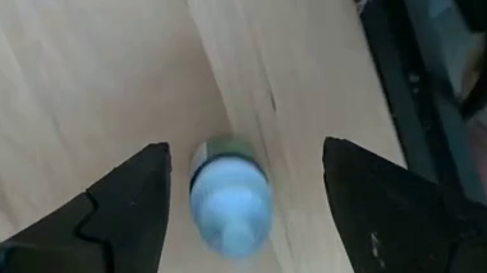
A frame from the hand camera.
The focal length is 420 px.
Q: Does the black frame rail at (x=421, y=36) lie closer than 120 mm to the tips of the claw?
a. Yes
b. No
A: a
